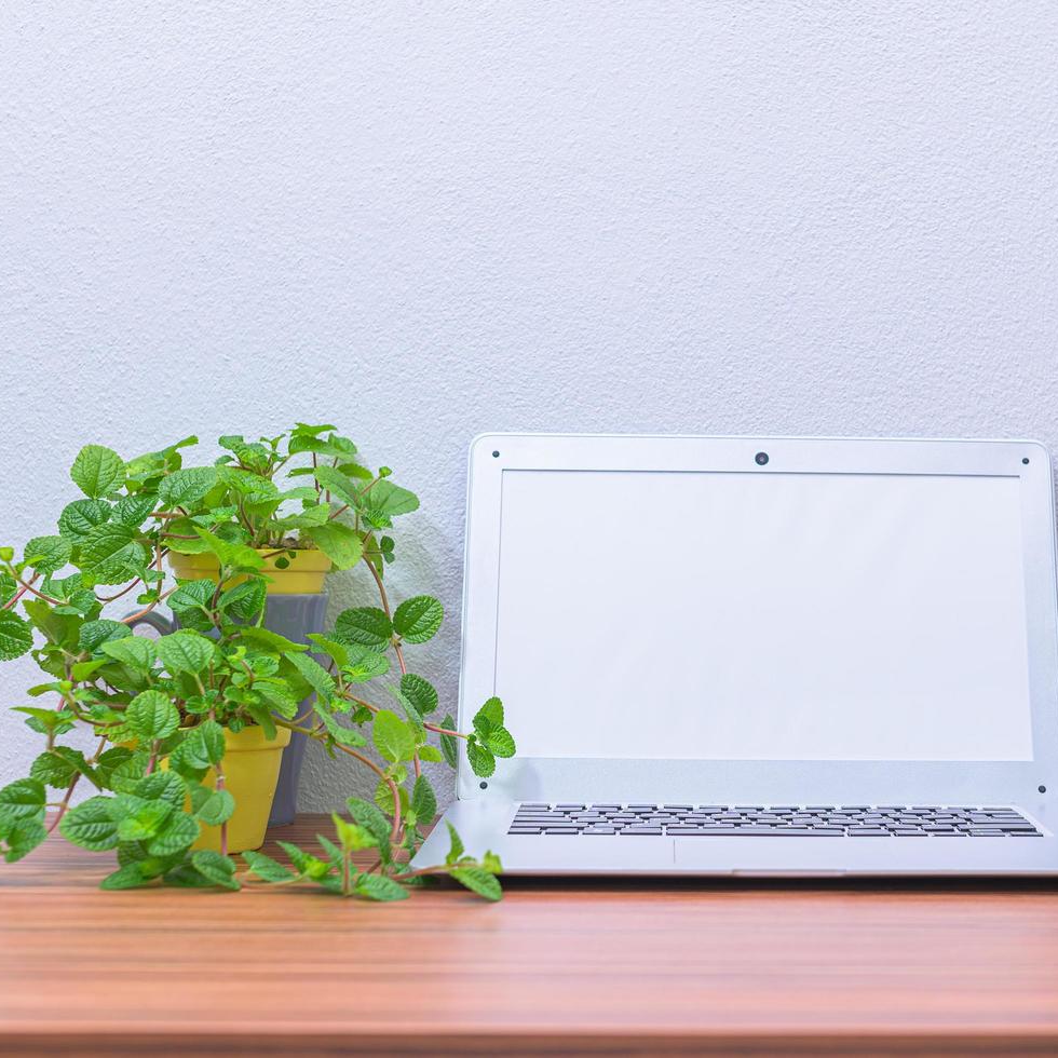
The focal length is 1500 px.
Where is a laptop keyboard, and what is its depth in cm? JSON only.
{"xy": [775, 819], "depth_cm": 78.4}
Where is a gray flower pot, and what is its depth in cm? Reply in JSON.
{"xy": [295, 631], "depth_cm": 80.1}
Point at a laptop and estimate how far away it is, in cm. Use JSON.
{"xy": [770, 664], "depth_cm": 85.0}
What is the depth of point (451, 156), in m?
0.898
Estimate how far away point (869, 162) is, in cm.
90.4
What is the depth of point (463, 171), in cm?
89.8
